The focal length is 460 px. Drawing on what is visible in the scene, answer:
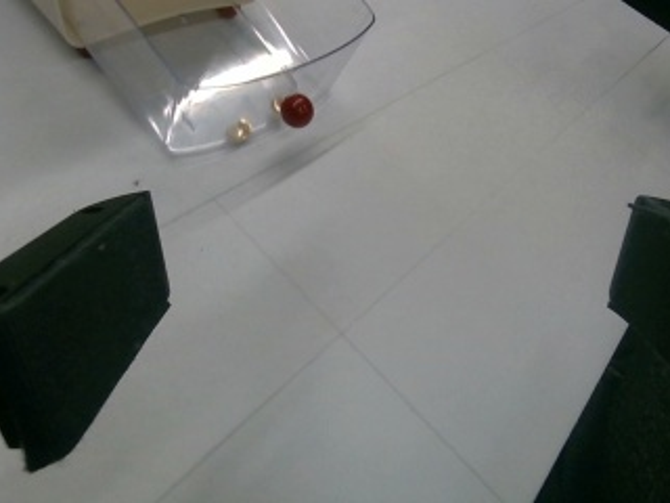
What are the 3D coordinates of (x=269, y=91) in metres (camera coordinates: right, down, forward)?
(-0.033, -0.081, 0.233)

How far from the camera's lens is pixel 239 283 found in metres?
0.207

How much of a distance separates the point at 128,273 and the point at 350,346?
138 millimetres

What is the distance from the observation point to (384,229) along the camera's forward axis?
0.245m

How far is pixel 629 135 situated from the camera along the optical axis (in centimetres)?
36.2

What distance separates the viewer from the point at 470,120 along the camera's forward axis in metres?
0.315

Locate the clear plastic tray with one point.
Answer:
[333, 42]

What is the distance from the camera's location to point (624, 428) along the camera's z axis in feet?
0.712

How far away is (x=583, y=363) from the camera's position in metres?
0.230

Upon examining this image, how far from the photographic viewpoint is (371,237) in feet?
0.785

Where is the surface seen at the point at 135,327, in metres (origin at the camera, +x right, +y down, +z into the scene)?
(-0.035, 0.013, 0.081)

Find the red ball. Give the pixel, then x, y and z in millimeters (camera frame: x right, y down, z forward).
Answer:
(296, 110), at (-19, -71, 230)

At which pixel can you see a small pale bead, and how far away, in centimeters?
(239, 130), 25.0 centimeters

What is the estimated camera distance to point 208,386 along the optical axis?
18.1 cm

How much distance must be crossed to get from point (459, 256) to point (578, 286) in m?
0.077

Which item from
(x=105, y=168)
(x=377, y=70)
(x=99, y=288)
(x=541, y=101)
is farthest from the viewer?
(x=541, y=101)

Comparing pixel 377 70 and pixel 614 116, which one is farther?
pixel 614 116

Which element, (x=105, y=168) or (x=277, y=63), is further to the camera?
(x=277, y=63)

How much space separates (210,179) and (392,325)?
0.385ft

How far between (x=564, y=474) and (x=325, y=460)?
110 millimetres
